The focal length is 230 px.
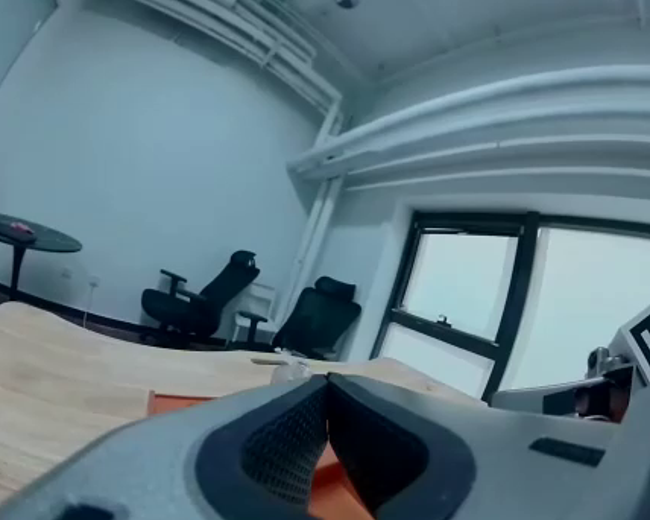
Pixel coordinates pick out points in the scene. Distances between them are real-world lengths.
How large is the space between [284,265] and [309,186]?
91.1cm

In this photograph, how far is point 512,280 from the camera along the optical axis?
46.33 inches

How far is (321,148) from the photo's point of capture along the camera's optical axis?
181.9 centimetres

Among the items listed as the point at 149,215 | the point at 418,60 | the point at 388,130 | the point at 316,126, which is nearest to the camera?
the point at 388,130

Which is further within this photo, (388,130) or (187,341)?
(187,341)

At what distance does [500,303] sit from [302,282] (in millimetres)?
1543

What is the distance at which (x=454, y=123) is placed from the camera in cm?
111.4

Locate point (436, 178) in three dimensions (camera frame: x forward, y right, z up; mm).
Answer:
(1536, 813, 591)

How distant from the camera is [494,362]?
1.114m

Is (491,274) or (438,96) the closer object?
(491,274)

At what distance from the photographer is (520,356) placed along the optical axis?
41.91 inches

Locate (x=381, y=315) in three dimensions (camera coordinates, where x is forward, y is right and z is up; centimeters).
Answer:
(178.5, 45.7, -44.4)

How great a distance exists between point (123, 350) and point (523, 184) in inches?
72.27

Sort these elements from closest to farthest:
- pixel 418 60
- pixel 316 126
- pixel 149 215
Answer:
pixel 149 215 → pixel 418 60 → pixel 316 126

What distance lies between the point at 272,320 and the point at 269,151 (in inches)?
67.10

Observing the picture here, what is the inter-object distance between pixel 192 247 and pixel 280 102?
1.731 metres

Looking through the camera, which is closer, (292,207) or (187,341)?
(187,341)

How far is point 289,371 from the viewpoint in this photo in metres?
0.283

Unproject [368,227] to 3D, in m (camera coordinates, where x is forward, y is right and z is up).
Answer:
(1.927, 0.369, 0.278)

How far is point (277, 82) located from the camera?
6.820 ft

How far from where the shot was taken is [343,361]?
1649 mm

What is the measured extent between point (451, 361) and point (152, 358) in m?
1.629

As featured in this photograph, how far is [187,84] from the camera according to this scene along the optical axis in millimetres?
1573
